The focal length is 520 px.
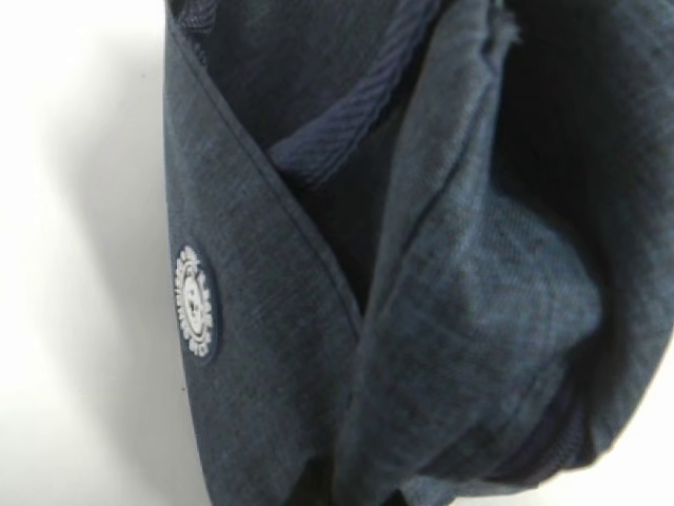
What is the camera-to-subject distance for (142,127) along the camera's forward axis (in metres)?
0.305

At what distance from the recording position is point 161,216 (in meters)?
0.272

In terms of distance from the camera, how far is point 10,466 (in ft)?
0.621

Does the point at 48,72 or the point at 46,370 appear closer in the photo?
the point at 46,370

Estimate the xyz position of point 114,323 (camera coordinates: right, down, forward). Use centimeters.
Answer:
(-10.0, 3.9, 23.4)

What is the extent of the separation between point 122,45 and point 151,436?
9.78 inches

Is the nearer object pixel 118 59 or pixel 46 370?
pixel 46 370

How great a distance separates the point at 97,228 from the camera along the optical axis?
260 mm

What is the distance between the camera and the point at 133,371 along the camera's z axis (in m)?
0.224

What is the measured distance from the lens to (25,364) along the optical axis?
21.2 centimetres

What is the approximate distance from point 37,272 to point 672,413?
1.161 feet

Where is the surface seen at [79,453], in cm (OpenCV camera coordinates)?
(-9.8, 8.3, 19.9)

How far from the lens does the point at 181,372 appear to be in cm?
23.0

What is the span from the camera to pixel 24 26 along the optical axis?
321mm

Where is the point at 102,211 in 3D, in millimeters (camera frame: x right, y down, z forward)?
(-120, -13, 267)

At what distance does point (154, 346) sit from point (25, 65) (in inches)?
7.65

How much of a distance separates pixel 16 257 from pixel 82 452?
9.5 cm

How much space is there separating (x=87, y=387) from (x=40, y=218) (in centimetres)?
9.0

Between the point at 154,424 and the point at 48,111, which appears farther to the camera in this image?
the point at 48,111

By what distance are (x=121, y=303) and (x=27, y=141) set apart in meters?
0.110

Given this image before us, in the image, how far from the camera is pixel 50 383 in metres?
0.211
